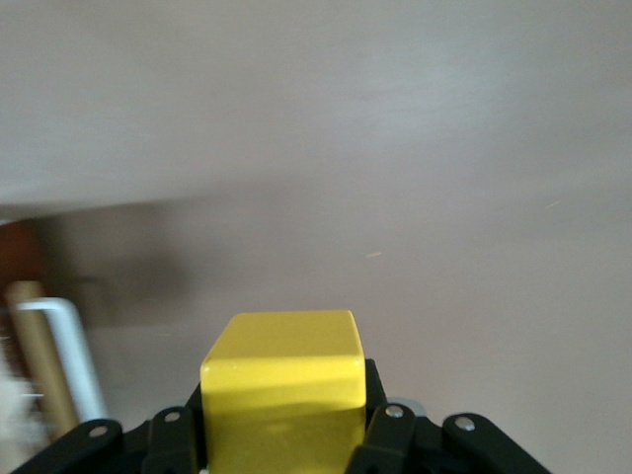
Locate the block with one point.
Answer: (283,395)
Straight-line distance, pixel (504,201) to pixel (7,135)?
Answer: 62 centimetres
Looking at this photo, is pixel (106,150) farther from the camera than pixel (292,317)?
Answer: Yes
